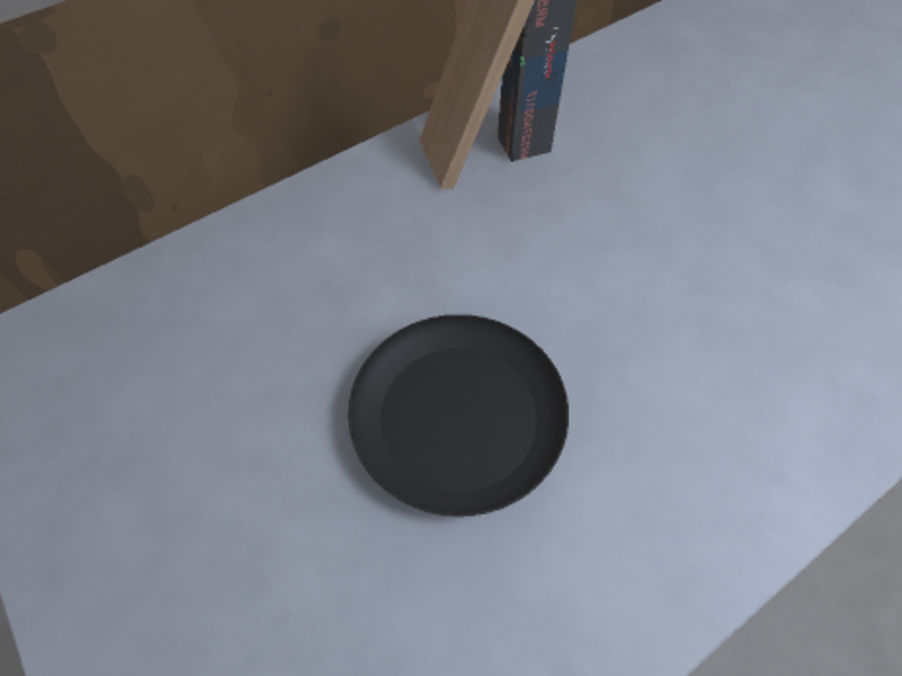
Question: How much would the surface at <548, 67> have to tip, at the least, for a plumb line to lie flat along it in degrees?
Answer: 0

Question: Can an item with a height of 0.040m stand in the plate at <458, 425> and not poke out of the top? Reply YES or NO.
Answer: NO

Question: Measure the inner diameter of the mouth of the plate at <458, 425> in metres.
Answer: 0.181

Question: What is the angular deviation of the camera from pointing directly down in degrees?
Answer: 32

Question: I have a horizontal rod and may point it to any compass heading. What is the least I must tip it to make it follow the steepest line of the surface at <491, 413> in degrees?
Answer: 0

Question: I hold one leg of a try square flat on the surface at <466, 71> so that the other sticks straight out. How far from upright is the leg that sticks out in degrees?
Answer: 69

